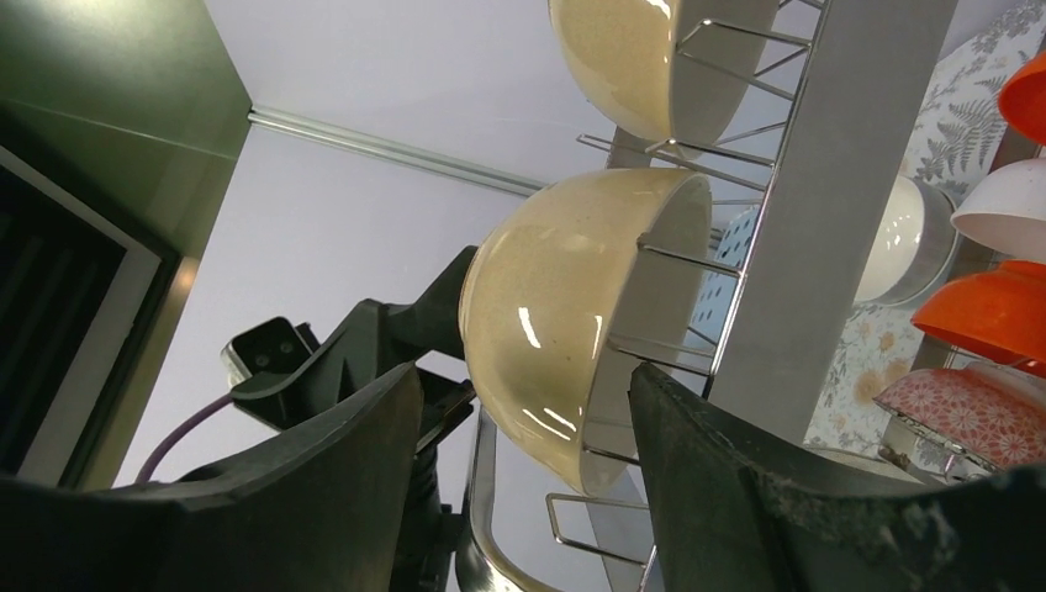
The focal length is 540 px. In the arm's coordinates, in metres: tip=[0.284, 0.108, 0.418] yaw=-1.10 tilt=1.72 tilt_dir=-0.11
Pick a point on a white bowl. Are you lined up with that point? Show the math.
White bowl: pixel (1000, 216)
Where the gripper would land if lowered straight down: (546, 373)
Gap right in the picture ~ 0.097 m
Gap up in the picture ~ 0.194 m
Picture right, in the arm's axes = (cos(yaw), sin(yaw)) = (cos(-1.10), sin(-1.10)) = (0.454, -0.891)
Picture up, in the arm's axes = (-sin(yaw), cos(yaw)) = (0.891, 0.454)
Move = gap right * picture right + gap up * picture up = 0.097 * (0.454, -0.891) + 0.194 * (0.891, 0.454) = (0.217, 0.002) m
New position = tip + move = (0.284, 0.108) + (0.217, 0.002) = (0.501, 0.110) m
Distance to move = sqrt(0.217**2 + 0.002**2) = 0.217 m
Lined up (within 0.02 m)? 0.217 >= 0.02, so no
